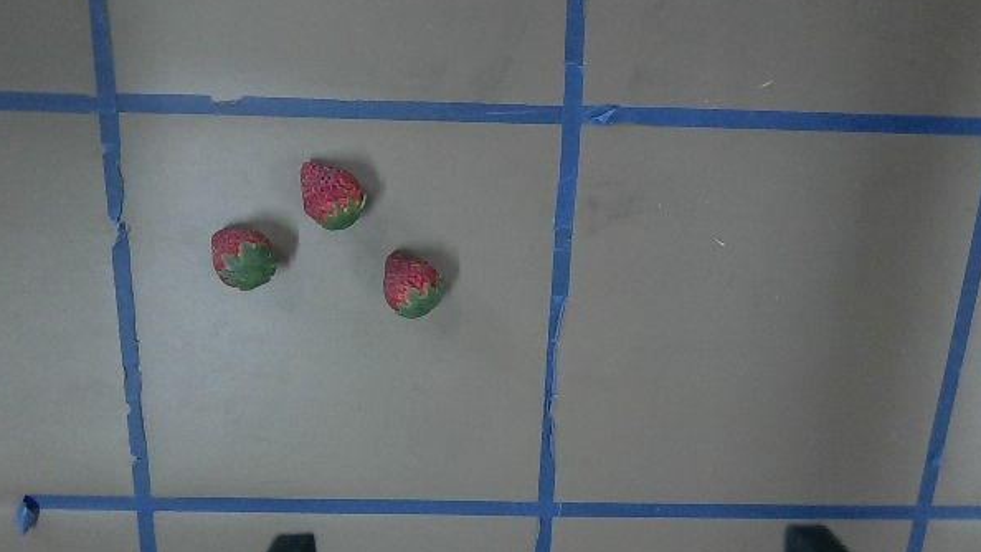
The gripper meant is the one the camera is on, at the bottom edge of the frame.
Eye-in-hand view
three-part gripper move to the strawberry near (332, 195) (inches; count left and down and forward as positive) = 4, -3, 9
